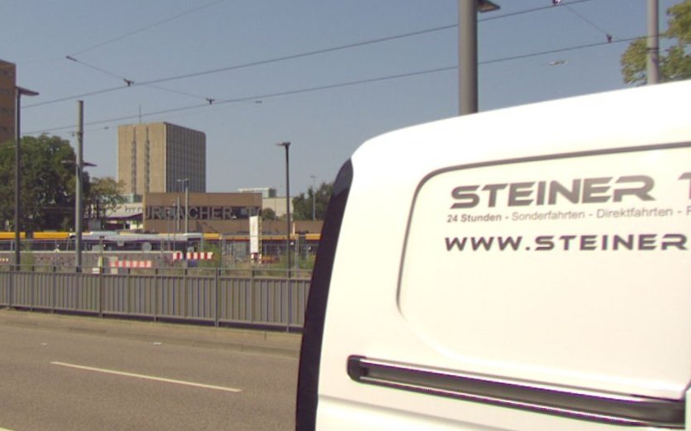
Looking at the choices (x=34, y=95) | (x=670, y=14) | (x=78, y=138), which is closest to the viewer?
(x=670, y=14)

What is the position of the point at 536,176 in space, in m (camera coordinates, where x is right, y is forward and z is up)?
(0.39, 1.85, 0.08)

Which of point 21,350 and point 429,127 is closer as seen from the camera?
point 429,127

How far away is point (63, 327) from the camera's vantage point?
47.8 feet

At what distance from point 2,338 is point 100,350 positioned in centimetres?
279

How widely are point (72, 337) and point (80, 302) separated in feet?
3.19

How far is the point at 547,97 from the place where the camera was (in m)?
2.00

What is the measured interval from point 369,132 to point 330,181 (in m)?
0.18

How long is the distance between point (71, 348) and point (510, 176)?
446 inches

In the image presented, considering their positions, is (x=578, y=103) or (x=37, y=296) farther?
(x=37, y=296)

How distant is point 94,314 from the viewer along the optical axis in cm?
1481

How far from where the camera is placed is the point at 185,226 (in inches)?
2937

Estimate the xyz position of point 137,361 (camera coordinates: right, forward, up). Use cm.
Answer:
(-281, 1073, -193)

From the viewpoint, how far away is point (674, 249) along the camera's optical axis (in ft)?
5.74

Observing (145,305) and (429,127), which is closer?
(429,127)

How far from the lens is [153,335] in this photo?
13.5m

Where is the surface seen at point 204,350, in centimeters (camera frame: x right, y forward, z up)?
(-221, 1252, -205)

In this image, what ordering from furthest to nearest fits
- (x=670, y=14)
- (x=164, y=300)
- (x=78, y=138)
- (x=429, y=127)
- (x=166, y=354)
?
(x=78, y=138)
(x=164, y=300)
(x=166, y=354)
(x=429, y=127)
(x=670, y=14)

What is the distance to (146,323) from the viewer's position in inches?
558

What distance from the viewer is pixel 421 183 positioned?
2080mm

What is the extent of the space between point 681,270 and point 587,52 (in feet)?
1.60

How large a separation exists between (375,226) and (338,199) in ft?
0.52

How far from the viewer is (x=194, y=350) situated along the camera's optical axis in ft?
41.2
